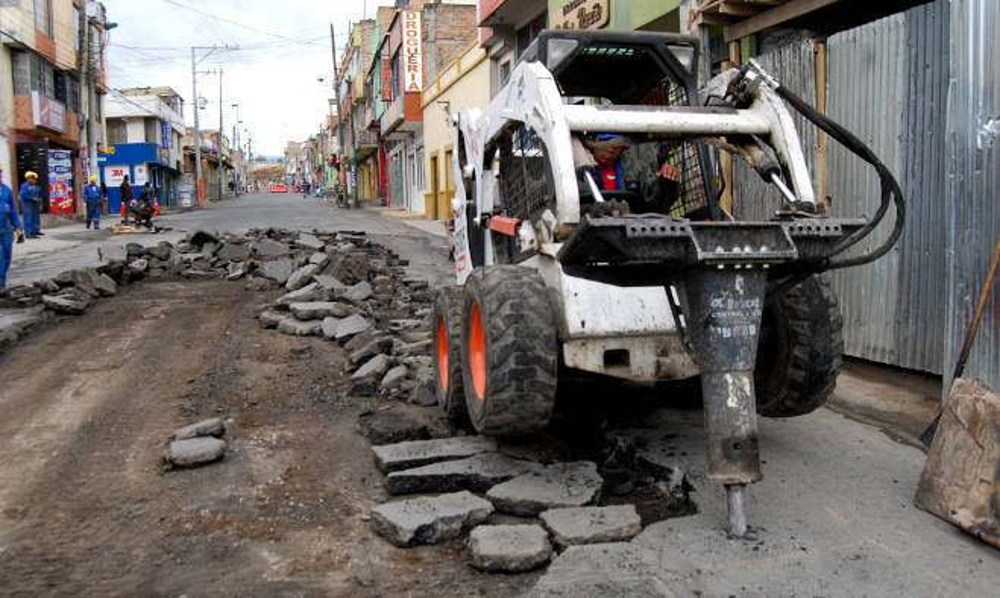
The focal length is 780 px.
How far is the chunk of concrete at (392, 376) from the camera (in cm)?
671.9
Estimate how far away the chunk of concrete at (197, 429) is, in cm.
548.0
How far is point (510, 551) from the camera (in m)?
3.592
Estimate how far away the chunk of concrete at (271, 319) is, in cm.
953.1
